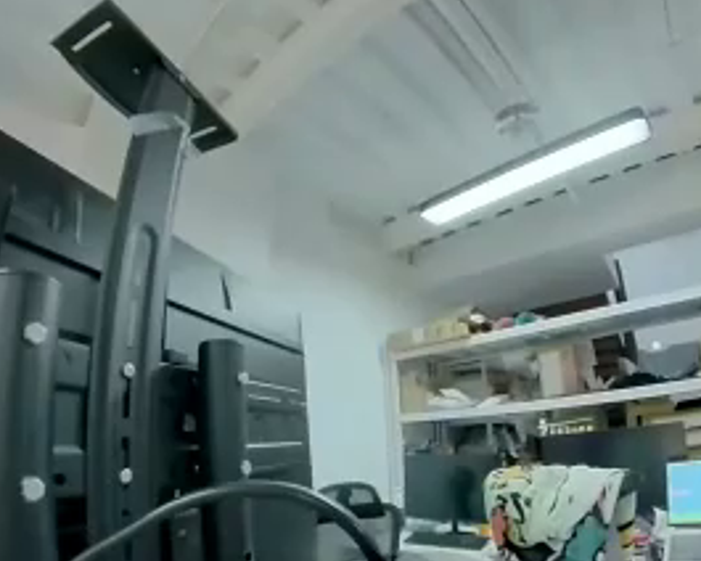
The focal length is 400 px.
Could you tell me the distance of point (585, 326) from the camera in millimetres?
2106

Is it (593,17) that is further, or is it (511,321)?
(511,321)

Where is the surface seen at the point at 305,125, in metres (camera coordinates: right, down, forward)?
(-0.258, -0.876, 2.251)

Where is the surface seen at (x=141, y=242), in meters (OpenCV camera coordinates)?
(-0.204, -0.041, 0.378)

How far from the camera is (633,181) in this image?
2539 millimetres

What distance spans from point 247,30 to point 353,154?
1.04 metres

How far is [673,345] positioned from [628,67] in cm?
271.3

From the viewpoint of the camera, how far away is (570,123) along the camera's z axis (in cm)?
220.2

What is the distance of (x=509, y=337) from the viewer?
2311mm

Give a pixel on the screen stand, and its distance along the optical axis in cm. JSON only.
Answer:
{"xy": [141, 374], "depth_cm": 34.5}

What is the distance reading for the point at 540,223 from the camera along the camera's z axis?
2985 millimetres

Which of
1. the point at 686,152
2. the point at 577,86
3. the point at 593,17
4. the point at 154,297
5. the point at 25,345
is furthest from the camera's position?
the point at 686,152

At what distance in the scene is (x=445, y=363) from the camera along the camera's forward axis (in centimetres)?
316.5

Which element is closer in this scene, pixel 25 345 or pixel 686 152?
pixel 25 345

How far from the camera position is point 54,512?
193 millimetres

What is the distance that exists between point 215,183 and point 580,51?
1.94 metres

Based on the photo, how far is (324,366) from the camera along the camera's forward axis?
233.2cm

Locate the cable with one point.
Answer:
(160, 512)

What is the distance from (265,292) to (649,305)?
6.489ft
